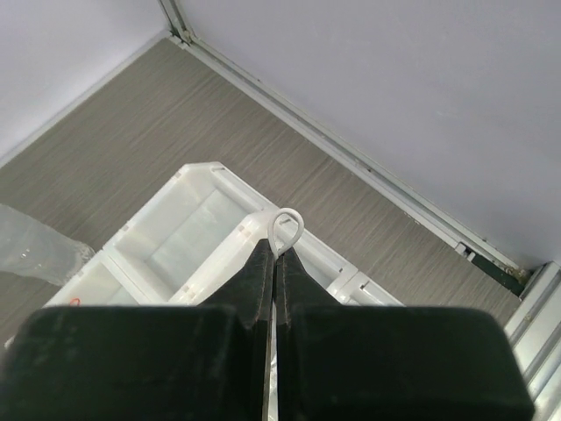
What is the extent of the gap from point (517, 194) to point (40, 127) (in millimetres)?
714

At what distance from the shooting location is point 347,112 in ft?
1.59

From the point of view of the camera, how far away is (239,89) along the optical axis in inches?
22.35

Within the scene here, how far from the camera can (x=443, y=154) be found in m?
0.40

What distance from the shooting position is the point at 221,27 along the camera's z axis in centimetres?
57.0

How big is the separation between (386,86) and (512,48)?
0.14 m

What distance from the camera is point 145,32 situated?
643 millimetres

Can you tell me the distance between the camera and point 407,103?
1.269 ft

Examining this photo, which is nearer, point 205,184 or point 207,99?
point 205,184

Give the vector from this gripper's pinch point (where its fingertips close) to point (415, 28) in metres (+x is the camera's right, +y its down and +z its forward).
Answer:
(0.124, -0.182, 0.157)

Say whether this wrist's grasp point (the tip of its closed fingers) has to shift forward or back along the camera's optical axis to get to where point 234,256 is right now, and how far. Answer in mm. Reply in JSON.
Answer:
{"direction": "forward", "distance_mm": 231}

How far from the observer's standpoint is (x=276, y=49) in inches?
19.61

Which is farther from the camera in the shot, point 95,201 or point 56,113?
point 56,113

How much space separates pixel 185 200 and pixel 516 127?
0.38 meters

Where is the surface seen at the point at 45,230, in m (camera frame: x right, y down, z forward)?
(-0.275, 0.023, 0.394)

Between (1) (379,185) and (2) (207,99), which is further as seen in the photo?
(2) (207,99)

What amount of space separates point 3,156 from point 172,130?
0.30 meters

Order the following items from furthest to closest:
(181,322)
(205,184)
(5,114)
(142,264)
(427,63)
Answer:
1. (5,114)
2. (205,184)
3. (142,264)
4. (427,63)
5. (181,322)

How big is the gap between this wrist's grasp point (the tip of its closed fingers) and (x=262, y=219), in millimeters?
248

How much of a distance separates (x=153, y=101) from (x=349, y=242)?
1.320 feet

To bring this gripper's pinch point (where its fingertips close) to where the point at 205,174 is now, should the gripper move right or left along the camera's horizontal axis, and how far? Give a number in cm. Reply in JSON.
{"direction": "left", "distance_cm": 9.9}

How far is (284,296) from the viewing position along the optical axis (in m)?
0.09

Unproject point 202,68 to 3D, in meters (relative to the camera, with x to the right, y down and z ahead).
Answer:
(-0.139, -0.246, 0.595)

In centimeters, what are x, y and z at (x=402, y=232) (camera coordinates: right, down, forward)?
(15.7, 2.9, 44.5)

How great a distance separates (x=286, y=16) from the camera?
42.5 centimetres

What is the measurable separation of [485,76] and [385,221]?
0.690 ft

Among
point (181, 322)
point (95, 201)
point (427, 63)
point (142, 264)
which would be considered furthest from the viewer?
point (95, 201)
